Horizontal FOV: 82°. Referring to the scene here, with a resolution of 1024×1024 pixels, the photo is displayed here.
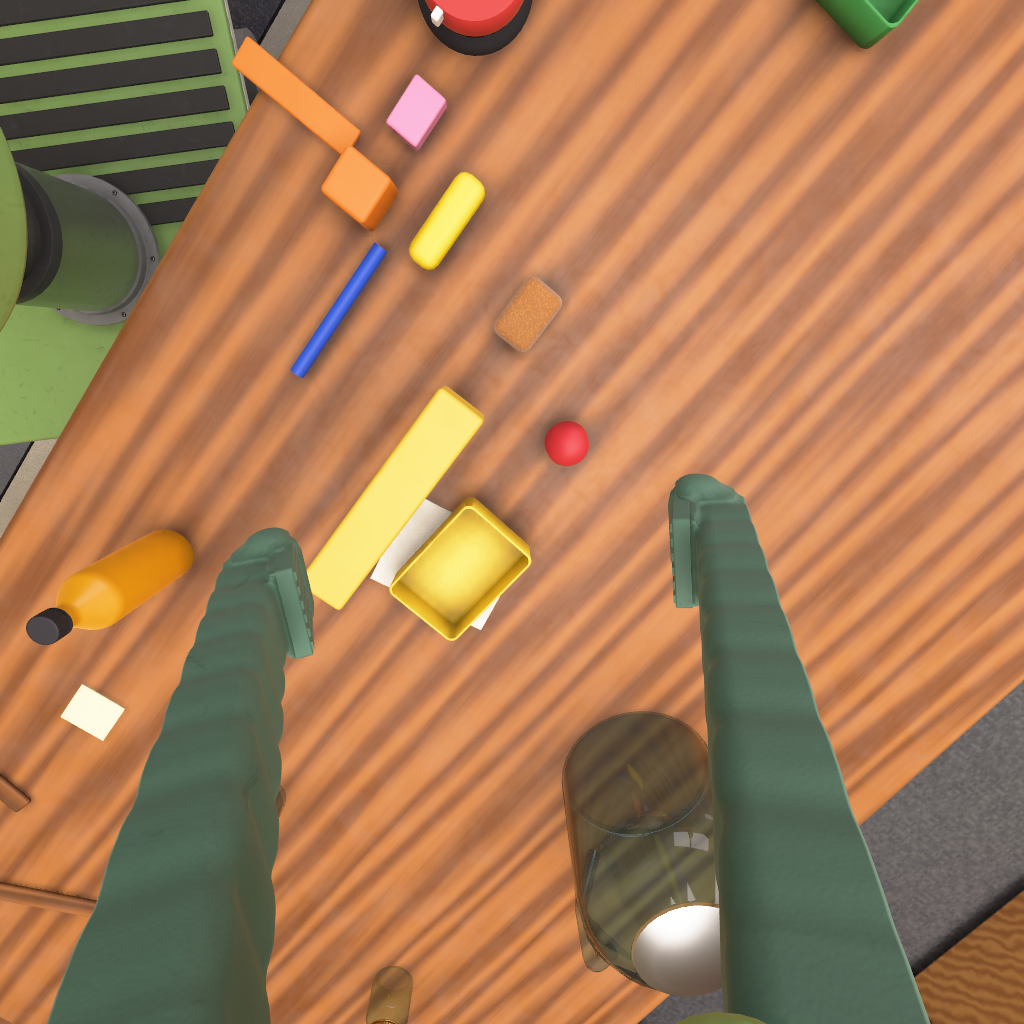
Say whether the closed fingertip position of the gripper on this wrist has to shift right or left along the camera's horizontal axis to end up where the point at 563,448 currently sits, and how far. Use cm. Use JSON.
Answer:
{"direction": "right", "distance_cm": 6.4}

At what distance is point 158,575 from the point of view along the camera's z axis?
62.0 cm

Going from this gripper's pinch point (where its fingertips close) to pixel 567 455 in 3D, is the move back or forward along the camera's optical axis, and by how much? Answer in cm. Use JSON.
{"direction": "forward", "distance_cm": 38.9}

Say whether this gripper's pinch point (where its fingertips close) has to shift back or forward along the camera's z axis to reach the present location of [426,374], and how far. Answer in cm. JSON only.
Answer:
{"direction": "forward", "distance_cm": 41.0}

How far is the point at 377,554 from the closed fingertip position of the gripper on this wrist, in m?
0.281

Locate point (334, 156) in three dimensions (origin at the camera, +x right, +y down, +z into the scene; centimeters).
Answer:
(-17.7, -35.5, 58.4)

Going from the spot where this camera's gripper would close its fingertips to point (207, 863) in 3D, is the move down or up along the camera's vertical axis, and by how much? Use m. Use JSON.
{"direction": "down", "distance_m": 0.035}

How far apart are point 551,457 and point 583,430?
45 mm

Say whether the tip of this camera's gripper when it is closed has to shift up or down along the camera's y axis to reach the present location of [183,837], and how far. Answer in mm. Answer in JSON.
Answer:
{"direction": "down", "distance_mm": 33}

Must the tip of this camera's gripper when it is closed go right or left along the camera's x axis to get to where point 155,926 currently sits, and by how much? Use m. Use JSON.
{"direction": "left", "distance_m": 0.035}

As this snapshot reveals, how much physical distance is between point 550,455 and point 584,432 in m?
0.044

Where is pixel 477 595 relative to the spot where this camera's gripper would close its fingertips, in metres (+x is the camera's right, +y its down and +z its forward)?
(-0.033, 0.087, 0.476)

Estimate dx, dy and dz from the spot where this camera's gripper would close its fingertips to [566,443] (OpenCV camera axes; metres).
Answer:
(0.067, -0.087, 0.386)

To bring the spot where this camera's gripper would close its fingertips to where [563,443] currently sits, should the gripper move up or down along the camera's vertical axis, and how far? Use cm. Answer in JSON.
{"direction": "up", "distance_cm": 8.7}

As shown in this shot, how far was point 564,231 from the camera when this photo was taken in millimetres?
607

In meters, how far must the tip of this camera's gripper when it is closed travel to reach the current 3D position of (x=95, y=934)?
0.170

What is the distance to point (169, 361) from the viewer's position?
63.5 centimetres

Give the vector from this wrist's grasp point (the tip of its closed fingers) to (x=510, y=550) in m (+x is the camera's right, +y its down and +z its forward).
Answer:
(0.007, 0.031, 0.461)

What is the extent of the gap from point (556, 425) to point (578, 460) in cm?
4.5

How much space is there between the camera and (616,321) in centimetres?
63.2
